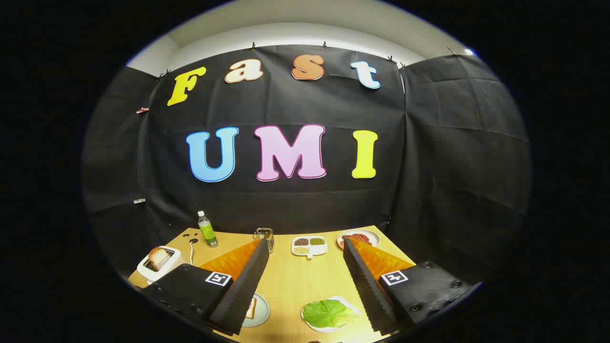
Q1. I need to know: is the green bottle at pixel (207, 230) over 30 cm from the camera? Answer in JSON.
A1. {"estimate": true}

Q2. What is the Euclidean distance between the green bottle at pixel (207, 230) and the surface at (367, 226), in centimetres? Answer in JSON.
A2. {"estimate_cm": 82.6}

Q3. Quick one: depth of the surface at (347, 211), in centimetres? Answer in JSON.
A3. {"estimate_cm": 85.2}

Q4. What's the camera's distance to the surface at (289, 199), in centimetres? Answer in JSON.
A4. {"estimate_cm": 80.1}

